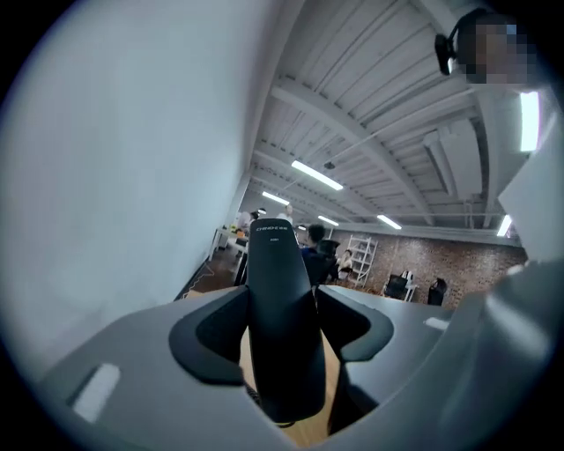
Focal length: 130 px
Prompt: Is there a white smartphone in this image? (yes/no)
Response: No.

Prompt: What distance separates the spot at pixel (273, 168) from the camera in metres? A rough figure will do.
Response: About 4.1 m.

